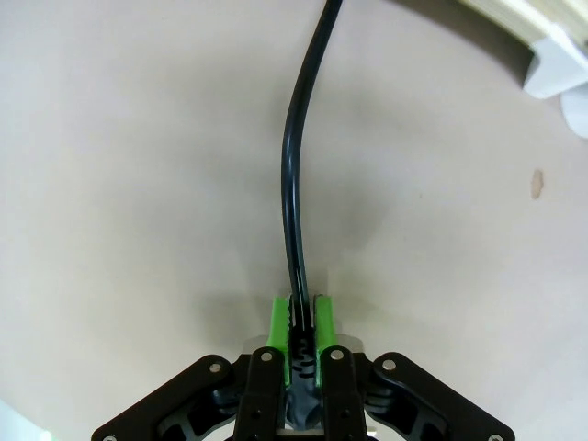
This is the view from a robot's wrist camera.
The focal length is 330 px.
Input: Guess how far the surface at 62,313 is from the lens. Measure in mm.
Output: 174 millimetres.
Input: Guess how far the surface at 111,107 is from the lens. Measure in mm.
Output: 142 millimetres.
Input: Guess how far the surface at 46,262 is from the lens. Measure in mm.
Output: 165 millimetres.
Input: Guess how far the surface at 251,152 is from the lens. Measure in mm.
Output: 148 millimetres.
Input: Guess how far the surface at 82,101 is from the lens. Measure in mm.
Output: 141 millimetres.
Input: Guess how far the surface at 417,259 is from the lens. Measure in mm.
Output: 159 millimetres.
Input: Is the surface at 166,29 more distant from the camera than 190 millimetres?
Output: No.
